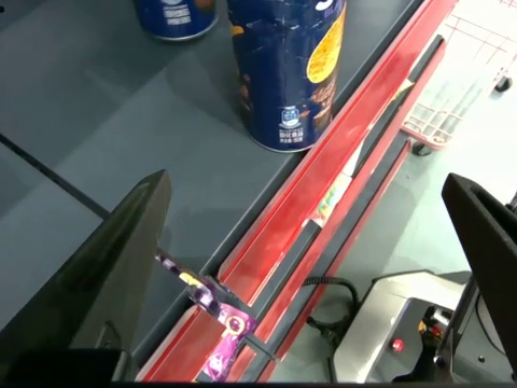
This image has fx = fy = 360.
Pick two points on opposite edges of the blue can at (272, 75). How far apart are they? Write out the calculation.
Physical span ≈ 5.8 cm
Endpoints: (239, 75), (335, 75)
Span in the image = 335 - 239 = 96 px
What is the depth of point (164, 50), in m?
0.308
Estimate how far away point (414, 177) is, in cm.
130.1
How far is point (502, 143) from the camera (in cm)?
137.4
